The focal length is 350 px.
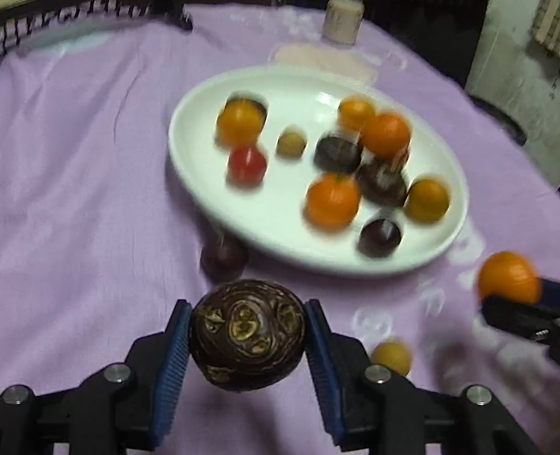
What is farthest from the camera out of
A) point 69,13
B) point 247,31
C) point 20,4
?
point 247,31

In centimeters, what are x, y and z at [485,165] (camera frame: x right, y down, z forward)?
(24.9, -7.2, 36.3)

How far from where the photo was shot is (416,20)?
1168 mm

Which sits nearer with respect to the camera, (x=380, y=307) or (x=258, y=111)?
(x=380, y=307)

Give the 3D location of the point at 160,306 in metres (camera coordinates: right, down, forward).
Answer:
(-0.068, 0.046, 0.188)

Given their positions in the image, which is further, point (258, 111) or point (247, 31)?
point (247, 31)

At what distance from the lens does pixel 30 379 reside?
0.137m

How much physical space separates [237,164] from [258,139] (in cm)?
6.8

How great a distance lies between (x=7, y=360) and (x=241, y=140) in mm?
232

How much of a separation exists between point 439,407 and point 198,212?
0.202m

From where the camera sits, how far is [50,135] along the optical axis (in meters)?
0.263

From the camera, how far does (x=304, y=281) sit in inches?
8.76

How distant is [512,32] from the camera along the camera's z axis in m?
1.166

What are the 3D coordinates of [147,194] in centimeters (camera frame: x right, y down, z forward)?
(-9.7, -2.4, 24.2)

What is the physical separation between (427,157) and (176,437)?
0.311m

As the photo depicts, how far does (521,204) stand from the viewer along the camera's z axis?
328 mm

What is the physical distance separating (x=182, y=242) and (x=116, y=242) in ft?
0.146

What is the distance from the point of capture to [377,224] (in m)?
0.219

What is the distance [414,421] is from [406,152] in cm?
27.3

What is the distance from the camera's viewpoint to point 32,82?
0.321 metres

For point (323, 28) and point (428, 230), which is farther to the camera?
point (323, 28)

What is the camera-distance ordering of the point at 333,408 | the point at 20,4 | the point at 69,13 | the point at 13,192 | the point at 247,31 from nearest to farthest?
the point at 333,408 → the point at 13,192 → the point at 20,4 → the point at 69,13 → the point at 247,31

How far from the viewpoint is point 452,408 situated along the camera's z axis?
2.72 inches
